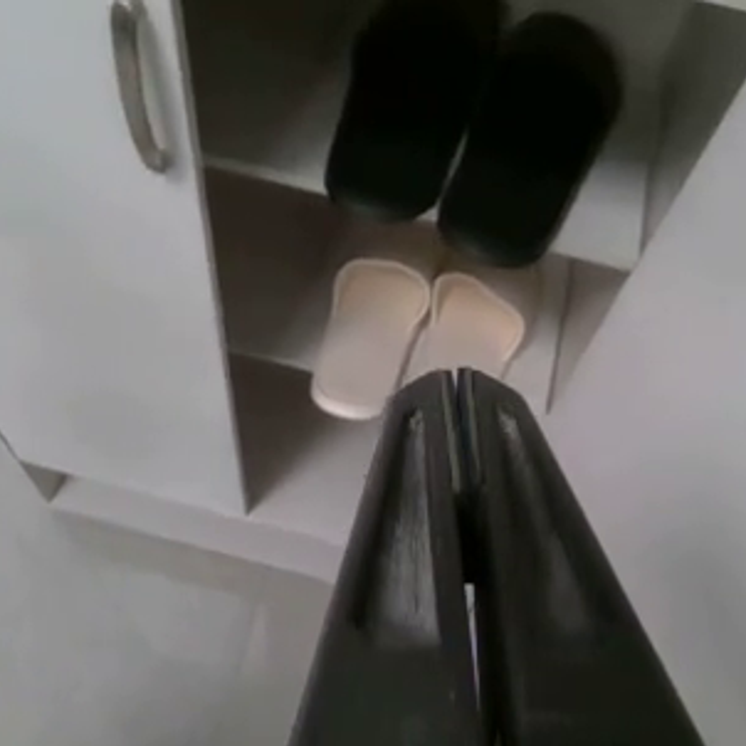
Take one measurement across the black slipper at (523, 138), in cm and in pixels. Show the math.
Real span: about 8.1 cm
Endpoints: (475, 116), (587, 167)
Apparent span = sqrt((587 - 475)^2 + (167 - 116)^2) = 123 px
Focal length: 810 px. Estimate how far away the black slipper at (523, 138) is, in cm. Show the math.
Distance from the camera = focal length * real span / apparent span = 810 * 8.1 / 123 = 53.3 cm
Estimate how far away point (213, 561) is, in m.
1.035
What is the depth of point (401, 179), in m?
0.533
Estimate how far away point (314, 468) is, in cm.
95.3
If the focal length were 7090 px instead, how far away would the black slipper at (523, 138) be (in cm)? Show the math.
Distance from the camera = focal length * real span / apparent span = 7090 * 8.1 / 123 = 466.9 cm
